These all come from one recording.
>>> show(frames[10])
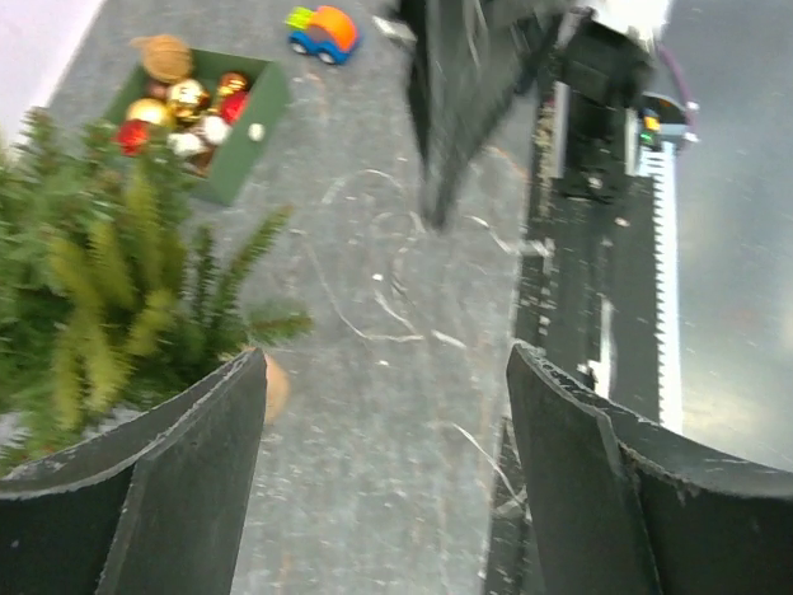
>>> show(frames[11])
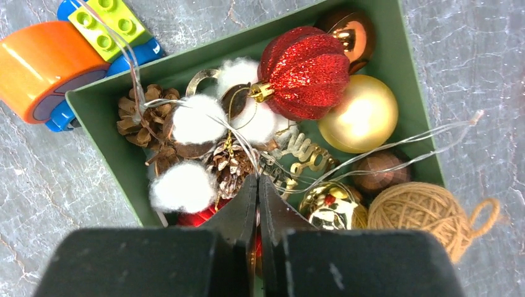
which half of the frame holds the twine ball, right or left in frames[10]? left
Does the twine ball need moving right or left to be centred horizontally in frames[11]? left
